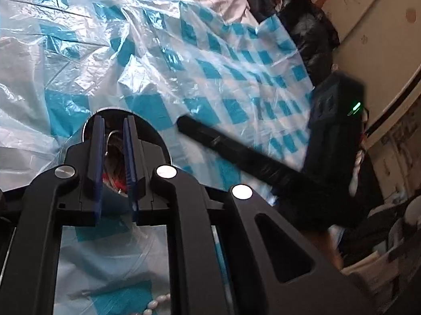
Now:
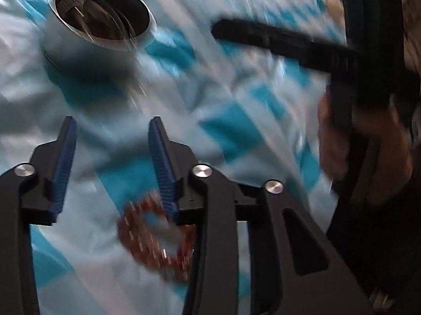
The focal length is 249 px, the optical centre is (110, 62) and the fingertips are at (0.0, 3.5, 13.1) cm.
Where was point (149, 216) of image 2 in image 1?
out of view
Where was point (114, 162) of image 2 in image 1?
[108, 289]
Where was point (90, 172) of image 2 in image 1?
[85, 294]
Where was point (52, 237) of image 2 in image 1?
out of view
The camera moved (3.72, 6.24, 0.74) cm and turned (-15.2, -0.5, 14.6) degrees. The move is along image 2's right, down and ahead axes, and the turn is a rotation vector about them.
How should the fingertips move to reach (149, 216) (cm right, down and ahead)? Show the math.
Same point in image 1: out of view, so can't triangulate
Depth by eye: about 15.4 cm
Right of the camera: about 2.9 cm
Down from the camera: about 11.3 cm
From the fingertips = (right, down, depth) - fingertips = (2.9, 11.3, 15.4) - (0.0, 3.5, 13.1) = (2.9, 7.8, 2.3) cm
Between the fingers? no
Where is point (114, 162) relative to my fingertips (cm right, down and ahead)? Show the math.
Same point in image 1: (108, 289)
Lens distortion: too large to triangulate
Depth by eye: about 17.3 cm
Right of the camera: about 0.3 cm
Down from the camera: about 7.4 cm
From the fingertips = (right, down, depth) - fingertips = (0.3, 7.4, 17.3) - (0.0, 3.5, 13.1) = (0.3, 3.9, 4.2) cm
Between the fingers? no
